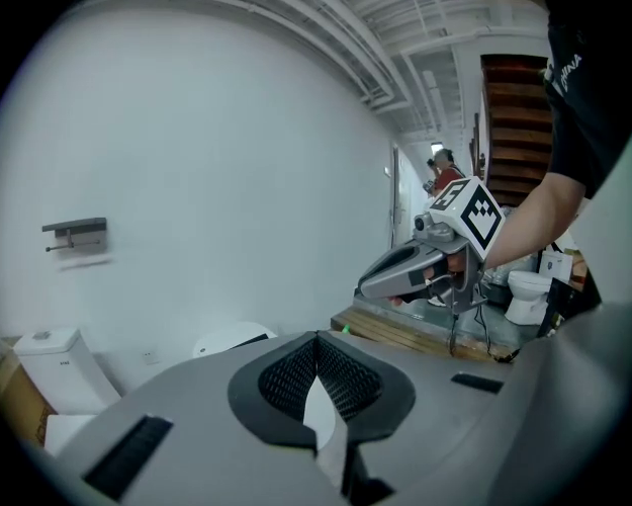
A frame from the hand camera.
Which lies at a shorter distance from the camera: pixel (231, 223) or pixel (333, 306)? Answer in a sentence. For pixel (231, 223) versus pixel (333, 306), closer to the camera is pixel (231, 223).
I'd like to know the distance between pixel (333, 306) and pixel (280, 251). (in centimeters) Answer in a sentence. The estimated distance from pixel (280, 251) to pixel (333, 306) is 73 centimeters.
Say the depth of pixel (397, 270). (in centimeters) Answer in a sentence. The camera is separated from pixel (397, 270) by 16 centimeters.
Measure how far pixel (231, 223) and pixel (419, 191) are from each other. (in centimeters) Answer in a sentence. In the real scene, pixel (231, 223) and pixel (419, 191) are separated by 366 centimeters, point to point.
